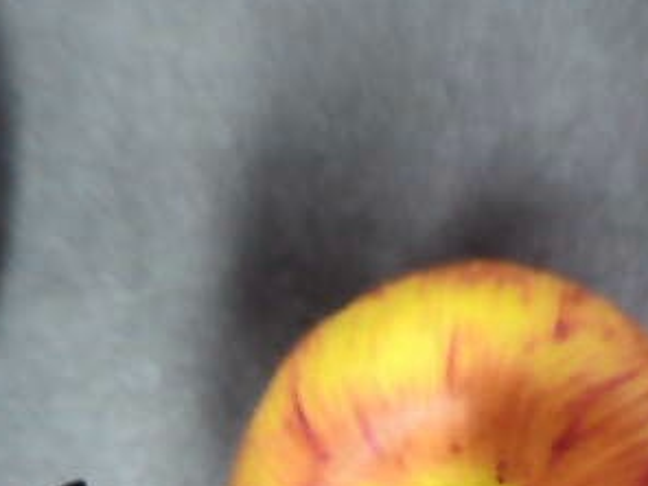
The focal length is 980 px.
Is the spot at pixel (112, 349) nearer than 10 cm to the camera or not? no
I'd like the distance from the camera to the spot at pixel (248, 77). I need it in cm. Round it. 19
how far away is the spot at pixel (458, 408) from the camera in this shot
I need it in cm. Round it. 11
The spot at pixel (513, 99): less than 7.5 cm from camera? no
Please estimate how far the spot at pixel (248, 77) lies from the spot at pixel (112, 349). I need it in cm. Round it. 6
Estimate the distance from the camera to the spot at pixel (145, 484). I need it in cm. Round it. 18
Checking: how far is the spot at pixel (360, 156) from the spot at pixel (513, 99) in cm? Round it. 3
Compute the depth of the spot at pixel (349, 469) in camera coordinates. I need it in cm. Round it. 12
